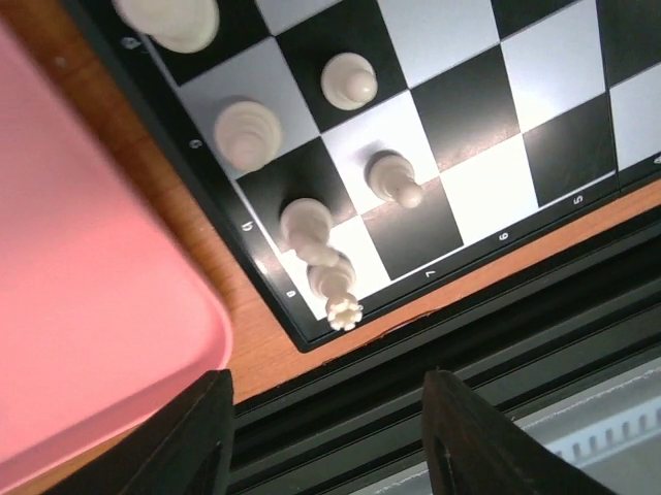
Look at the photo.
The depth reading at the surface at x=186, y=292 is 16.1 cm.
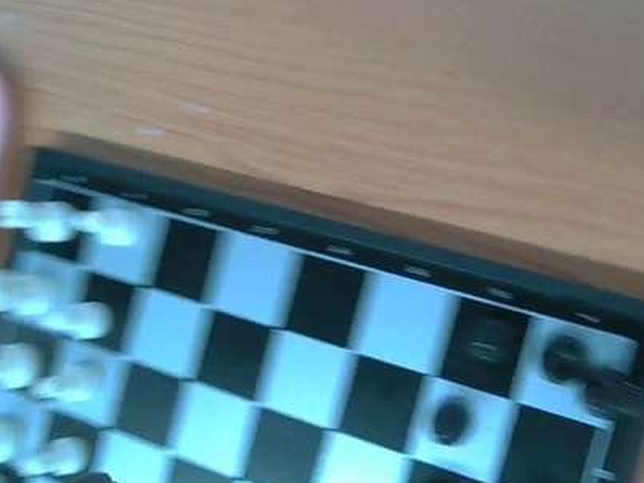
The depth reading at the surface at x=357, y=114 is 26.8 cm.
